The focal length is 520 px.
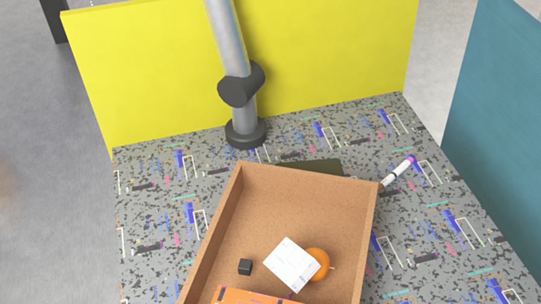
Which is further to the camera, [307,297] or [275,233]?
[275,233]

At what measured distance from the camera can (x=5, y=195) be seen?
2.330m

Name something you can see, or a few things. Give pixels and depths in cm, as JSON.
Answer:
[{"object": "box", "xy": [291, 265], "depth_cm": 92.8}, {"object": "marker", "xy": [395, 173], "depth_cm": 116.1}, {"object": "cube", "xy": [245, 266], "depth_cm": 99.0}]

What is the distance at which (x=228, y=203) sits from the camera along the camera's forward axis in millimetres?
1062

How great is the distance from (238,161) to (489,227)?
53.3cm

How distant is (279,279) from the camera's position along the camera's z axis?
3.261 ft

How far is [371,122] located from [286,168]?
318 millimetres

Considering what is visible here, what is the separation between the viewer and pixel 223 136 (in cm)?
129.3

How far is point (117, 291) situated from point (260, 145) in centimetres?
104.5

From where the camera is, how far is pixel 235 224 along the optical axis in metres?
1.093

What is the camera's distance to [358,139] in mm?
1266

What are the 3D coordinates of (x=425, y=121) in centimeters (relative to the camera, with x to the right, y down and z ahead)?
(76.4, -15.0, 257.3)

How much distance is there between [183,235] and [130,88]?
357 mm

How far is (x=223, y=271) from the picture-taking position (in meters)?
1.012

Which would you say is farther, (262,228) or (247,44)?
(247,44)

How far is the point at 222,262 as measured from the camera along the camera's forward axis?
102.7 centimetres

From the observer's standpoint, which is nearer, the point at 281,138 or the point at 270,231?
the point at 270,231

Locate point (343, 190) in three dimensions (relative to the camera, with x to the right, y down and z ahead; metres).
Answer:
(0.151, 0.080, 1.088)
